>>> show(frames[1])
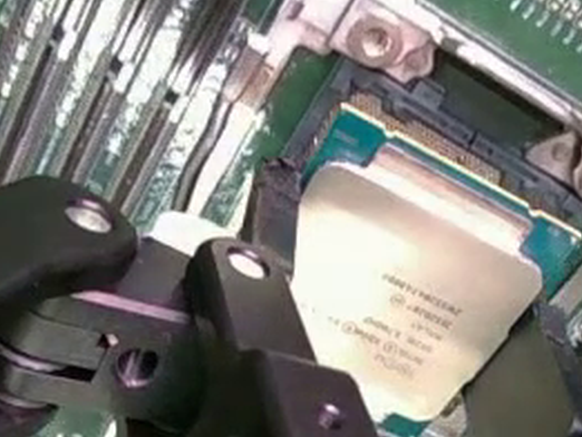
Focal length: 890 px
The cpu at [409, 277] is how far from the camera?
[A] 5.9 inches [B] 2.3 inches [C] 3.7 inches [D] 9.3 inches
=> A
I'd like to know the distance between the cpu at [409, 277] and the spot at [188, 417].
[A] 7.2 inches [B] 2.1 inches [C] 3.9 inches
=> B
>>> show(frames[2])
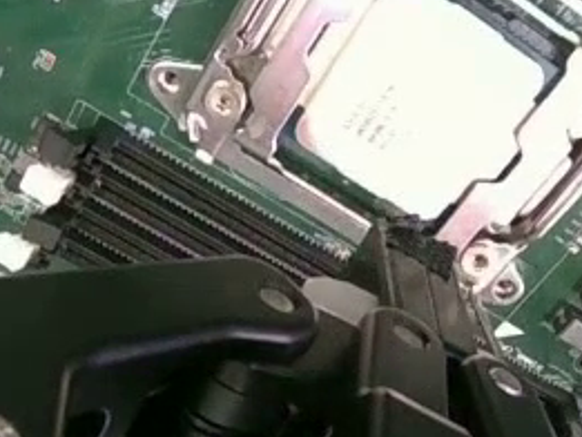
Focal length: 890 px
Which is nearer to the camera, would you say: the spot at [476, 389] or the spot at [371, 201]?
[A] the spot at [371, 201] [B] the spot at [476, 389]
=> B
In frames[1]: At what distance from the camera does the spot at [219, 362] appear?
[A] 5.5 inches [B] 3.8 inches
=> B
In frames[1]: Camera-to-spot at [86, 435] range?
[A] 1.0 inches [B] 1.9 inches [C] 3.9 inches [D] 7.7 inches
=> D
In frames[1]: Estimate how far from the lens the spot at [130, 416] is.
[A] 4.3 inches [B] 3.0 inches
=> A
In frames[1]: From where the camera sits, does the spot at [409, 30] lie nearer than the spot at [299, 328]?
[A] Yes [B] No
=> B
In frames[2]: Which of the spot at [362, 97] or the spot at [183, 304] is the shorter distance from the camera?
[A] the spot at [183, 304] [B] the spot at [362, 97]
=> A
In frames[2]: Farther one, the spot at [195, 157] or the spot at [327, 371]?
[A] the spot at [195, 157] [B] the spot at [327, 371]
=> A
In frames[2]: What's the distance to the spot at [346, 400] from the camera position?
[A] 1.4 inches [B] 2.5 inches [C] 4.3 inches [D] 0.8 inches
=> C
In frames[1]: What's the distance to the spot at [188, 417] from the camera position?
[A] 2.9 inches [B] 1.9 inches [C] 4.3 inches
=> C
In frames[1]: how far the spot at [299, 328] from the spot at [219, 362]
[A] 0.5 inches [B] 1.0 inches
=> A
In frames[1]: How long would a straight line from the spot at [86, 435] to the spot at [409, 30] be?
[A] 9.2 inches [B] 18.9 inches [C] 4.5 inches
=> C
